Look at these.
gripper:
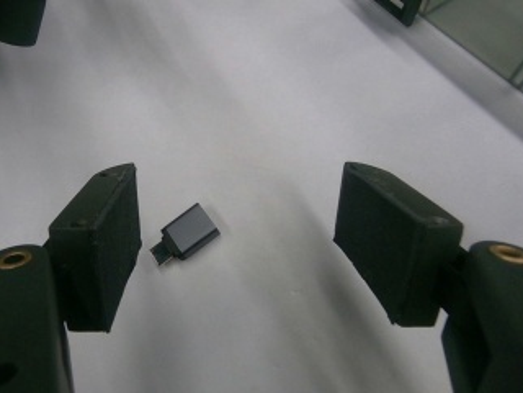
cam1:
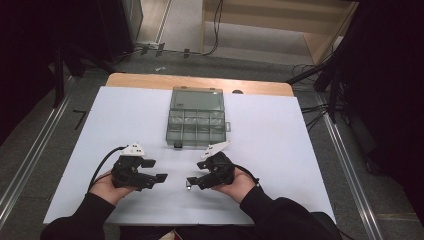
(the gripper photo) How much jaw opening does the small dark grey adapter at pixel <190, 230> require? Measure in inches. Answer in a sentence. The true width of the small dark grey adapter at pixel <190, 230> is 0.6 inches.
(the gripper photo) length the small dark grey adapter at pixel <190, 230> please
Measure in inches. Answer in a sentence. The real-world length of the small dark grey adapter at pixel <190, 230> comes to approximately 1.0 inches.
